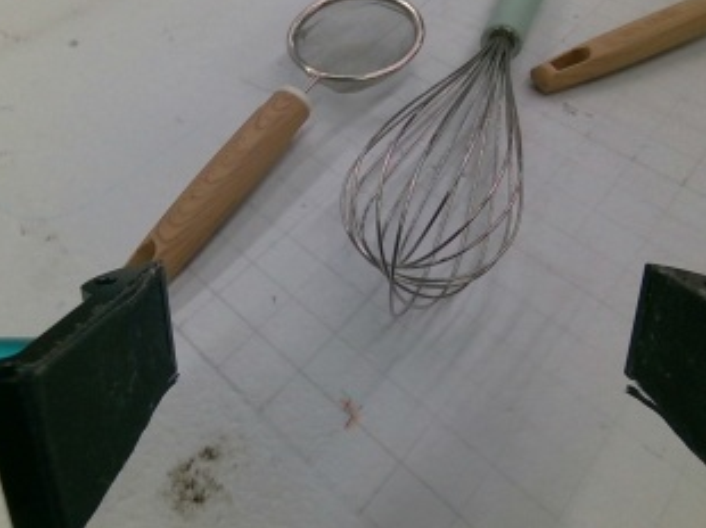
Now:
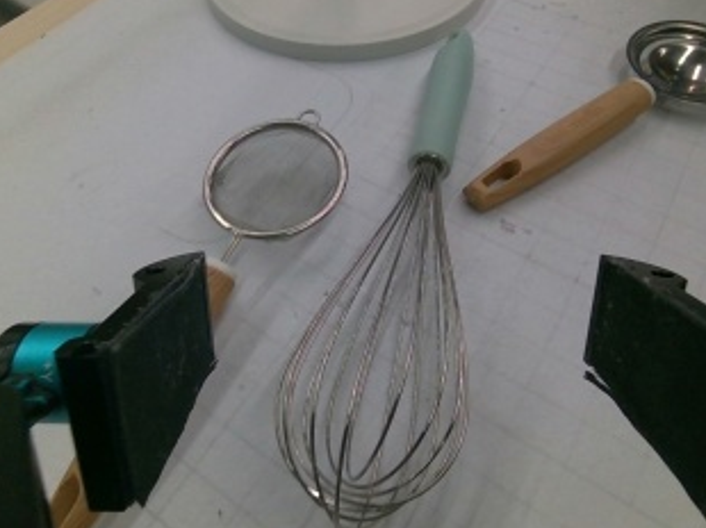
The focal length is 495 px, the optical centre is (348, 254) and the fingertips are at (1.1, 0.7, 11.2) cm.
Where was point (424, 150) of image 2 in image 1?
[499, 23]
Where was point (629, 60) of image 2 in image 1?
out of view
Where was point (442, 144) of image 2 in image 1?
[518, 22]
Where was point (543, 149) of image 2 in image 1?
[615, 40]
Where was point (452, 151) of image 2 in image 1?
[524, 35]
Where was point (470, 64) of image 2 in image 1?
out of view
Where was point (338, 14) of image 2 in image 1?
out of view
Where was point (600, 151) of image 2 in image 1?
[671, 57]
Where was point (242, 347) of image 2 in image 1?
[307, 175]
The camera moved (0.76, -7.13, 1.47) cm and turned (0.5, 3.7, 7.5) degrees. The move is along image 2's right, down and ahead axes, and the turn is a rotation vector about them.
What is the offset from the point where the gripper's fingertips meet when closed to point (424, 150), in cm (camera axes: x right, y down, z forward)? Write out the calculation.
In image 1: (499, 23)
Lens distortion: small
With the camera's turn undone = (499, 23) rotated by (-0.5, -3.7, -7.5) degrees = (434, 16)
Disparity in y = 16 − 150 = -134 px
Pixels from centre = 16 − 254 = -238 px
Depth = (focal length × move down − pixels from centre × move ahead) / disparity = (495 × (-7.13) − (-238) × 1.47) / (-134) = (-3529.35 − (-349.86)) / (-134) = -3179.49 / (-134) = 23.7 cm
Right of the camera = (x − centre x) × depth / focal length = (424 − 348) × 23.7 / 495 = 3.6 cm
Down from the camera = (y − centre y) × depth / focal length = (150 − 254) × 23.7 / 495 = -5.0 cm
From the fingertips = (right, down, depth) − fingertips = (3.6, -5.0, 23.7) − (1.1, 0.7, 11.2) = (2.5, -5.7, 12.5) cm
Between the fingers? no
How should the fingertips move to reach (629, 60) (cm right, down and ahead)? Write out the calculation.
In image 1: out of view, so can't triangulate
Depth ≈ 28.5 cm
Right of the camera ≈ 16.4 cm
Down from the camera ≈ -11.3 cm
From the fingertips = (right, down, depth) − fingertips = (16.4, -11.3, 28.5) − (1.1, 0.7, 11.2) = (15.3, -12.0, 17.3) cm
Between the fingers? no
